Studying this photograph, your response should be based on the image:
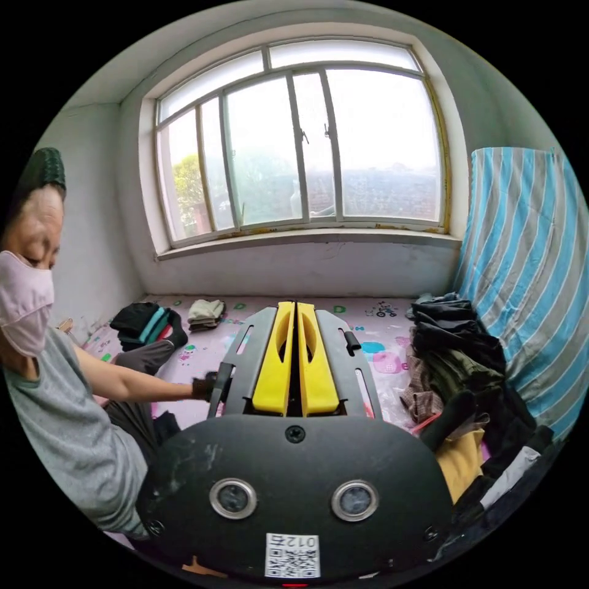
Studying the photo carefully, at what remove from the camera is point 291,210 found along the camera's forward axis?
1265mm

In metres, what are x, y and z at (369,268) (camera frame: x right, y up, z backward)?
(0.532, 0.220, -1.121)

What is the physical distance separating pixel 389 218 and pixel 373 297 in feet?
1.989

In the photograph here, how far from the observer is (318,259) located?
1.180 metres

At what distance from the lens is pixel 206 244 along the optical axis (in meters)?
1.365

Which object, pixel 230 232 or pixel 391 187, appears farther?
pixel 230 232

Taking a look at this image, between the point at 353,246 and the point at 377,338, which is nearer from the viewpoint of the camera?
the point at 377,338

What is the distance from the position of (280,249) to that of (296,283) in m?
0.286

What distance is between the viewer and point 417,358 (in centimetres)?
64.1

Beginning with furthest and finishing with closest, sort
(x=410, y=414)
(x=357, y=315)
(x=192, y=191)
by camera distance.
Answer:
(x=192, y=191)
(x=357, y=315)
(x=410, y=414)

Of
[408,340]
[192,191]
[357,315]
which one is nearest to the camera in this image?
[408,340]

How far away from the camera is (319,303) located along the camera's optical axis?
48.84 inches

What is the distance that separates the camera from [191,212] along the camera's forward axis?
56.14 inches

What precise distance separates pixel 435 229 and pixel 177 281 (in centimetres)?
245.6

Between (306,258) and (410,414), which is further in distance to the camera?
(306,258)

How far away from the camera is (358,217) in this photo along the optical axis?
1139 millimetres

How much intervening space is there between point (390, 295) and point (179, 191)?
2176mm

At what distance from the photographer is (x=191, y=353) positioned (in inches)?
37.23

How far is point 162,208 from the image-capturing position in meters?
1.367

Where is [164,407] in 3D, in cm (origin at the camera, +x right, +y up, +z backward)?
(-65.3, -54.3, -61.9)

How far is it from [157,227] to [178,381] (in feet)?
5.265

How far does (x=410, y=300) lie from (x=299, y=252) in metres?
0.899

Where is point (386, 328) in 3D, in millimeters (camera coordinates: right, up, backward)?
(560, -170, -936)
